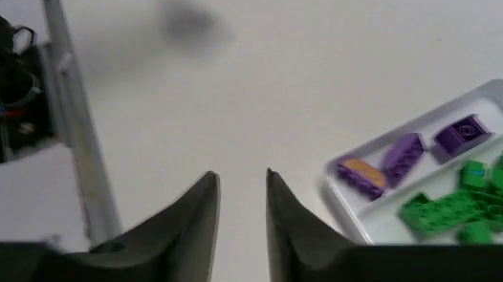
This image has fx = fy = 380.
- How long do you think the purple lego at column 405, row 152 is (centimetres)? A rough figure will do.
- It comes to about 7cm.
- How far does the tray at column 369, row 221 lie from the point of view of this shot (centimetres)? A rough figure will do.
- That's 44cm.
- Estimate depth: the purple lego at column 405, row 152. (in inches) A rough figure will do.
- Depth: 18in.
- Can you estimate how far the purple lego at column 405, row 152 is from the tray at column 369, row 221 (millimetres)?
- ~94mm
